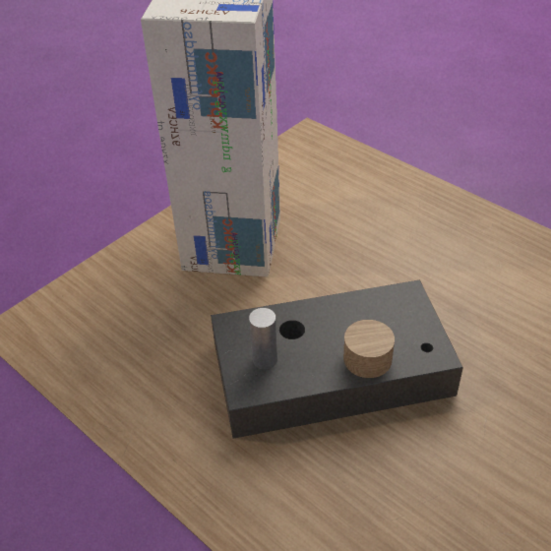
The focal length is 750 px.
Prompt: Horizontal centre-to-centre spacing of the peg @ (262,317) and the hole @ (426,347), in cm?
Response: 12

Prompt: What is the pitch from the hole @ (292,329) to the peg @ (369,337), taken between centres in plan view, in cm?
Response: 6

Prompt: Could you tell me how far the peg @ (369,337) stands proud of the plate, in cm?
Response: 2

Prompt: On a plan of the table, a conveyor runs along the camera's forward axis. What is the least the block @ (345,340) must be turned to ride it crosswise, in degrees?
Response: 12

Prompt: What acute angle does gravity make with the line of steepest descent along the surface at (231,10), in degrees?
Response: 90

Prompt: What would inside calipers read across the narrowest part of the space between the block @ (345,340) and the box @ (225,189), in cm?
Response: 6

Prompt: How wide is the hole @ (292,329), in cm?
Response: 2

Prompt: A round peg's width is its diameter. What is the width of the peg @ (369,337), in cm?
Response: 4

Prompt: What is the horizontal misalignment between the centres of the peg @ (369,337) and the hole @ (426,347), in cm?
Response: 5

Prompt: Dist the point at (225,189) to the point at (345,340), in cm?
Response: 16

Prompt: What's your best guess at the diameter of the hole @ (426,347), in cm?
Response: 1

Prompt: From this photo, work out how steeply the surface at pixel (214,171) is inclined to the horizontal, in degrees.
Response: 90

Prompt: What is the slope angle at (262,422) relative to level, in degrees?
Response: 90

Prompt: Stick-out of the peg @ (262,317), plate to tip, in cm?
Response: 5

